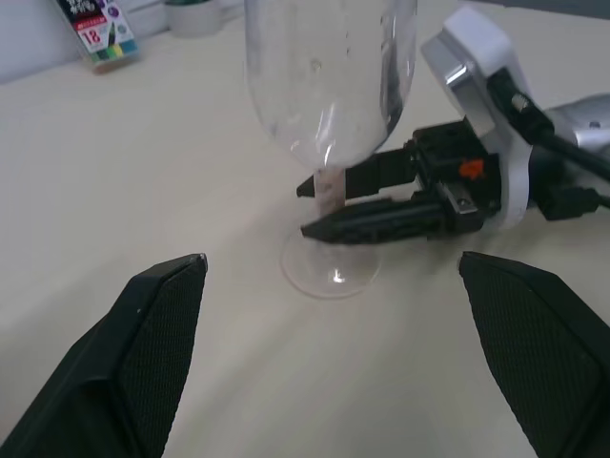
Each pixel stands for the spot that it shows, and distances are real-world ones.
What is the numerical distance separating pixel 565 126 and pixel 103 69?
0.546m

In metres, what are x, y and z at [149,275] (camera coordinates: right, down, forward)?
(-0.034, 0.010, 0.081)

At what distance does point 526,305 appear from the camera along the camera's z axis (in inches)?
2.93

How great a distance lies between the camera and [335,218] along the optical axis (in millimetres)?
204

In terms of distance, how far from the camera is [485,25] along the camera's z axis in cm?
15.8

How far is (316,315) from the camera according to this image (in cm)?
22.3

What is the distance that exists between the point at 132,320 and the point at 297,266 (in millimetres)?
184

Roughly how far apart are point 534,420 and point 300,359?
144 millimetres

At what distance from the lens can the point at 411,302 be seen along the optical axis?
0.223 metres

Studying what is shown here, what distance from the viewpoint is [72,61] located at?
538mm

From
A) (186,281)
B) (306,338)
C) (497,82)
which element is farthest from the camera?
(306,338)

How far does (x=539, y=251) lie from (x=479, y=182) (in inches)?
3.14

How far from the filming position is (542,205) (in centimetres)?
19.8

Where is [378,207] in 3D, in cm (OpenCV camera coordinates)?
(3.9, -1.2, 20.2)

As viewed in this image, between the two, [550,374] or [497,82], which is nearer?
[550,374]

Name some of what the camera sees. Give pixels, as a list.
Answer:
- glass (329, 86)

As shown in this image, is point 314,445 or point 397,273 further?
point 397,273

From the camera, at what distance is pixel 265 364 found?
202 millimetres
